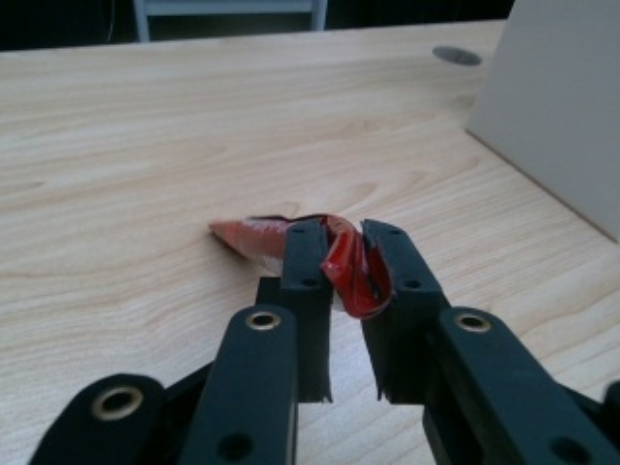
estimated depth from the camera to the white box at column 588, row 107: 22.6 cm
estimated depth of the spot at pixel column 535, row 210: 24.5 cm
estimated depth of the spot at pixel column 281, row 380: 5.8 cm
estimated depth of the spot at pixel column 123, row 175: 22.3 cm
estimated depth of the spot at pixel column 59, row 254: 17.9 cm
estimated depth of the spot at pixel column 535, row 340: 17.7 cm
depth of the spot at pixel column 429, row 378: 7.8 cm
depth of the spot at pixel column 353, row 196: 23.3 cm
